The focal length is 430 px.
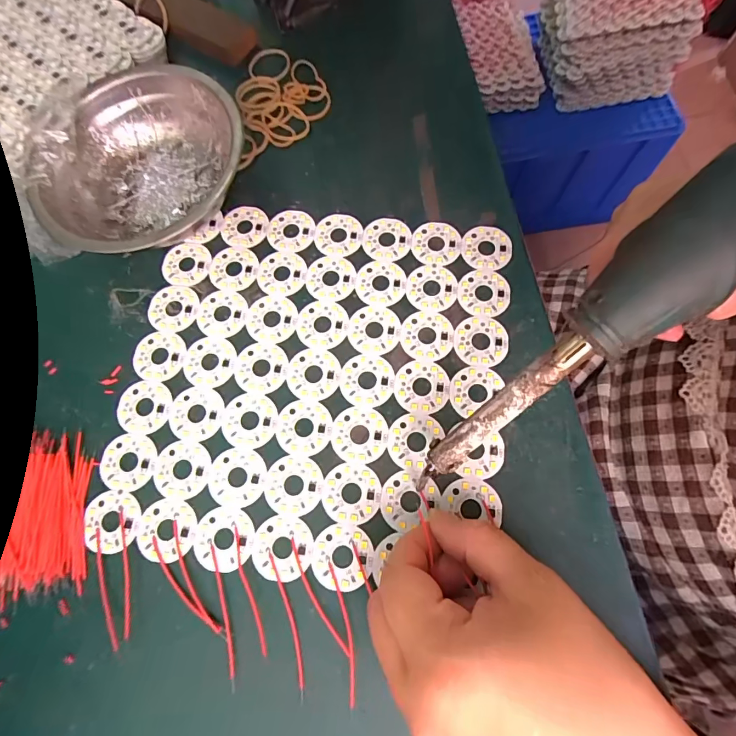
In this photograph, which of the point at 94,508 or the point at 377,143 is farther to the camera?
the point at 377,143

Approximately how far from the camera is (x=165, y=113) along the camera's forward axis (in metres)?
0.283

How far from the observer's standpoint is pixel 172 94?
10.81 inches

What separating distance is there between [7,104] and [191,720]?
1.298 feet

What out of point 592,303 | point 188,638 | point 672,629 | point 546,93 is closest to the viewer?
point 592,303

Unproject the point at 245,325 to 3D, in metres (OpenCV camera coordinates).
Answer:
(-0.073, -0.025, 0.255)

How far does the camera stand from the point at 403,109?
29.4 cm

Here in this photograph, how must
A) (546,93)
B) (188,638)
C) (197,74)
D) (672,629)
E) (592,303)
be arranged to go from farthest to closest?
(546,93) → (672,629) → (197,74) → (188,638) → (592,303)

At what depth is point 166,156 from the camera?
0.962ft

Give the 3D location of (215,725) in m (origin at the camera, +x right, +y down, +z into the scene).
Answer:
(-0.069, 0.162, 0.193)

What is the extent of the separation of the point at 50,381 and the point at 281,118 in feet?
0.747

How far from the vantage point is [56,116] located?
0.816 feet

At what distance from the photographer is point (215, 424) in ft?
0.778

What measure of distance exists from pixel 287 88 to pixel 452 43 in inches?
4.77

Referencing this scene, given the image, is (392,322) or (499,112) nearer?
(392,322)

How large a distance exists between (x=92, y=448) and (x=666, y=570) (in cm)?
35.3

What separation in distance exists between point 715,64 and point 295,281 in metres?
1.707

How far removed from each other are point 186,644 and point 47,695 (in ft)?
0.218

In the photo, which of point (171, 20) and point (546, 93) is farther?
point (546, 93)

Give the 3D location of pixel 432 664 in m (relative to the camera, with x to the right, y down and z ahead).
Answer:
(0.022, 0.099, 0.142)

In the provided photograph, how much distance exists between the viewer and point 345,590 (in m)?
0.210

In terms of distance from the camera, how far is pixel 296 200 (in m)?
0.281

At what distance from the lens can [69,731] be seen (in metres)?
0.196
